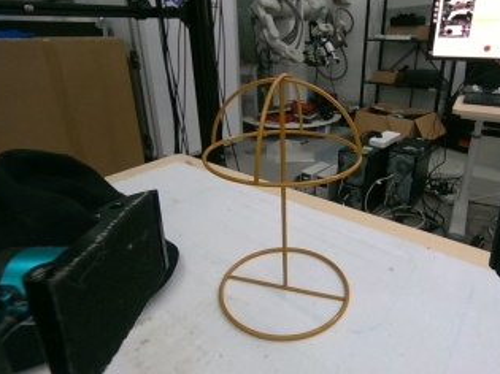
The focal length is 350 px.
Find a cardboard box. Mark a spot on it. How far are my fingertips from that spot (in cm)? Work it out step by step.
Where the fingertips would meet: pixel (317, 209), depth ≈ 11.2 cm
Cardboard box: pixel (413, 122), depth ≈ 246.7 cm
Ahead = object depth − fingertip depth = 246.7 − 11.2 = 235.5 cm
Right of the fingertips ≈ 88.0 cm
Down from the fingertips ≈ -45.2 cm
Straight-line distance = √(ahead² + right² + down²) = √(235.5² + 88.0² + (-45.2)²) = 255.4 cm
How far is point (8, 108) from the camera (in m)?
1.45
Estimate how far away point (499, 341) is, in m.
0.34
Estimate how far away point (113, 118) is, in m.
1.75
